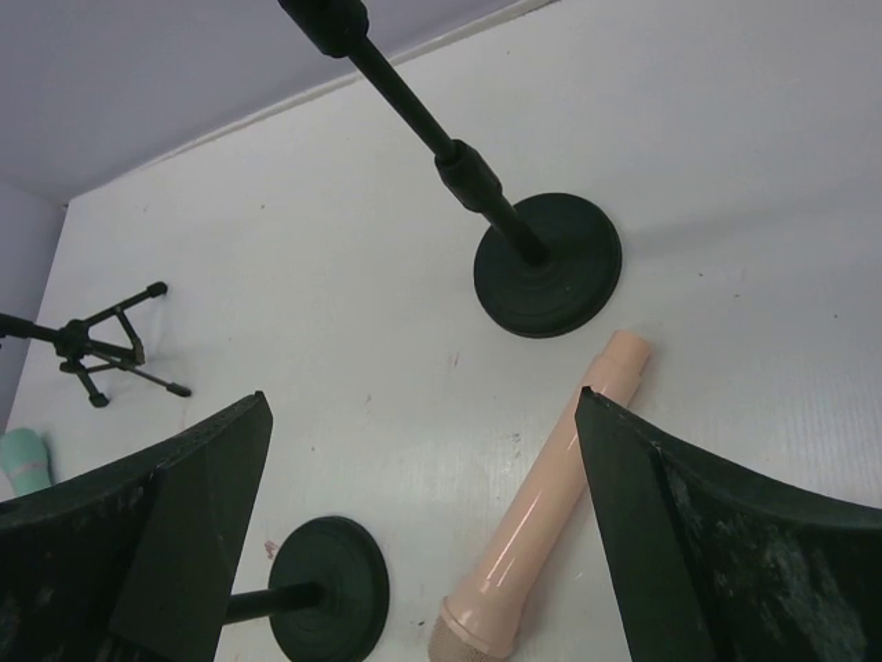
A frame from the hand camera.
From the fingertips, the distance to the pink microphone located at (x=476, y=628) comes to 220 mm.
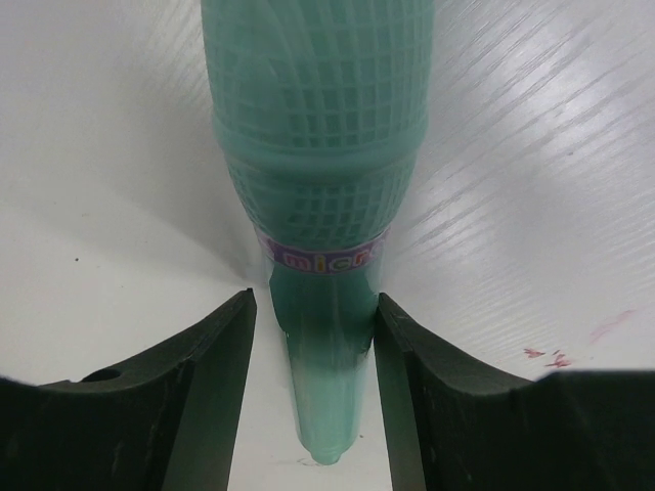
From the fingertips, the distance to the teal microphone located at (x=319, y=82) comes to 99 mm.
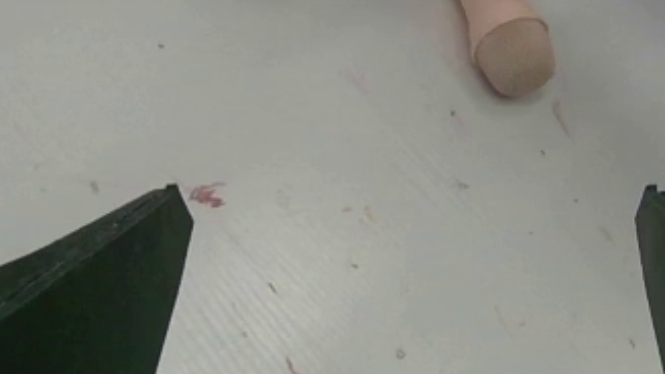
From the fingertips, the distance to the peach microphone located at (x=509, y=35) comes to 332 mm.
